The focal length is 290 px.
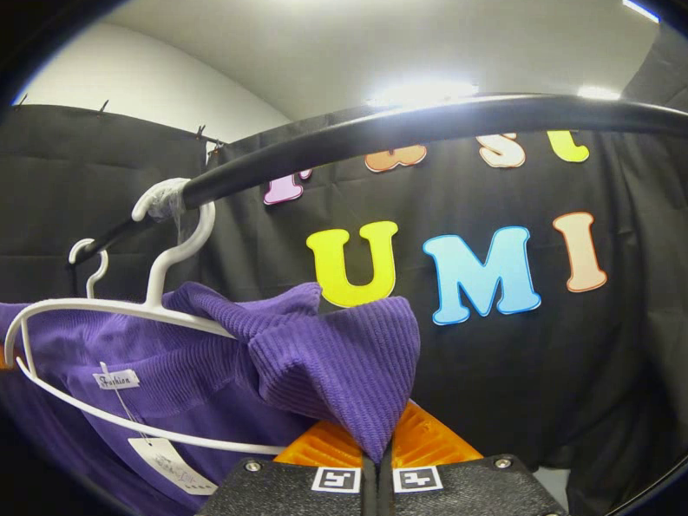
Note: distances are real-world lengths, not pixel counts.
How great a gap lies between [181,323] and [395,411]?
0.404 ft

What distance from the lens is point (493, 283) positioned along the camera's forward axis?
0.81 meters

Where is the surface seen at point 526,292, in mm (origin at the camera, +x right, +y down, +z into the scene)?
(593, 127, 760)

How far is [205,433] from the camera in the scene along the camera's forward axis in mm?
136

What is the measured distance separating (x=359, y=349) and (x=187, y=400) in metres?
0.13

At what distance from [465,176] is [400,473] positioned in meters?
1.05

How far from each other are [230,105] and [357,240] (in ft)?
7.28

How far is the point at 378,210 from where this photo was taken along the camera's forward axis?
1.01 meters

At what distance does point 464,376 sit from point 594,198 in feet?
3.01

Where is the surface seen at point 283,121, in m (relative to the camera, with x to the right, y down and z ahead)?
(-0.797, -1.905, 3.011)

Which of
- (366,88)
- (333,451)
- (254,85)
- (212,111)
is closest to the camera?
(333,451)

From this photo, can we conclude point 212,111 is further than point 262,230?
Yes

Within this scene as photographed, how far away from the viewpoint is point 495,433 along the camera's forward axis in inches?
26.91

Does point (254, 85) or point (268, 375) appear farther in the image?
point (254, 85)

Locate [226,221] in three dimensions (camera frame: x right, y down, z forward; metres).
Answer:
(-0.545, -0.190, 1.186)

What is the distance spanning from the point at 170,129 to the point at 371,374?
5.560 ft

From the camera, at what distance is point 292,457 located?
0.08 meters

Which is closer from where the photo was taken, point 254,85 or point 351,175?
point 351,175

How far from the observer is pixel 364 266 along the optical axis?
0.98m

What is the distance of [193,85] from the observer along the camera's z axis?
1641 millimetres

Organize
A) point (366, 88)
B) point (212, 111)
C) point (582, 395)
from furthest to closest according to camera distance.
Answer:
point (366, 88) > point (212, 111) > point (582, 395)

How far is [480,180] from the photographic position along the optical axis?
0.90m

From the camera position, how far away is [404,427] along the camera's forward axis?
96 mm
